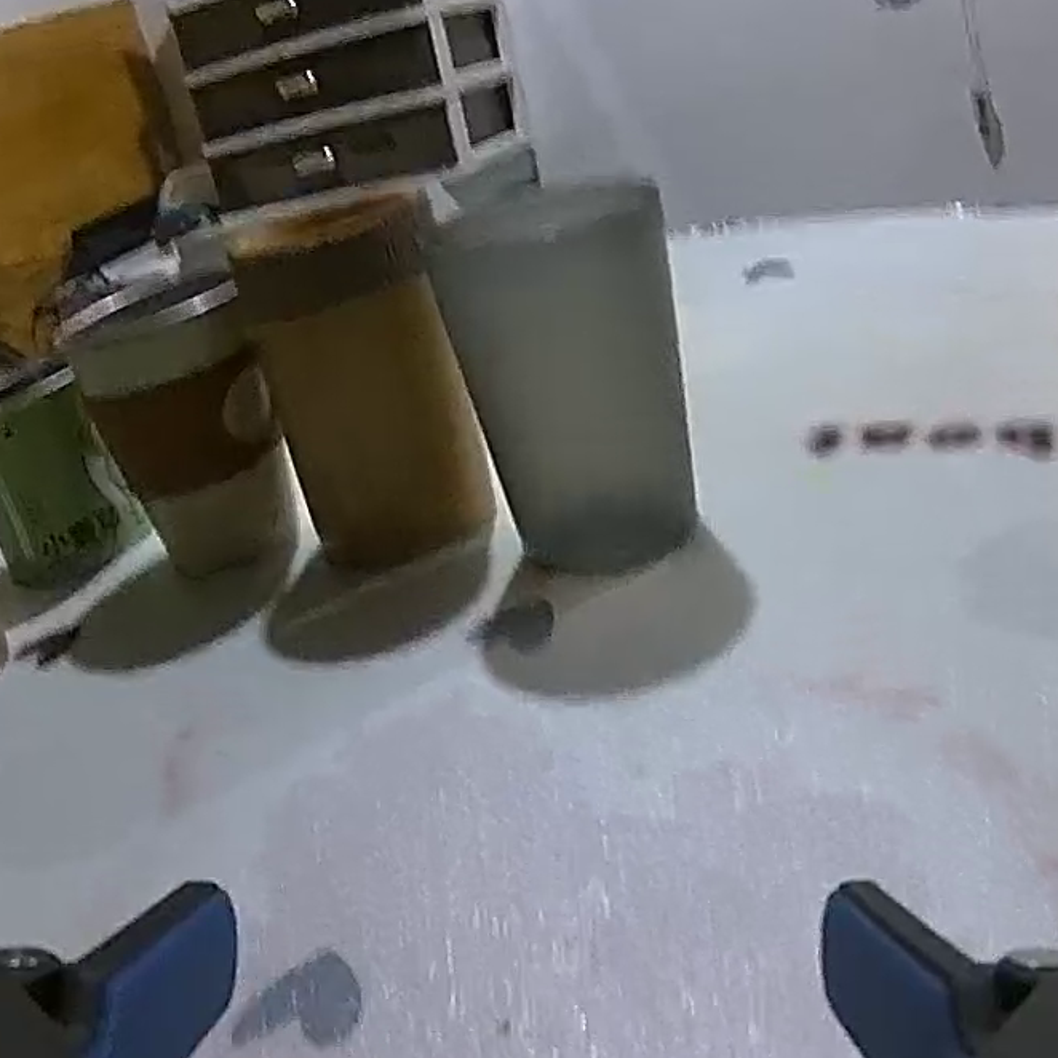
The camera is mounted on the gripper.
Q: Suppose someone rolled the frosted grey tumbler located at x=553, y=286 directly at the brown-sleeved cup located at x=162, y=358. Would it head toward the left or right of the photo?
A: left
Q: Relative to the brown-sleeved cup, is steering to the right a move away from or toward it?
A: away from
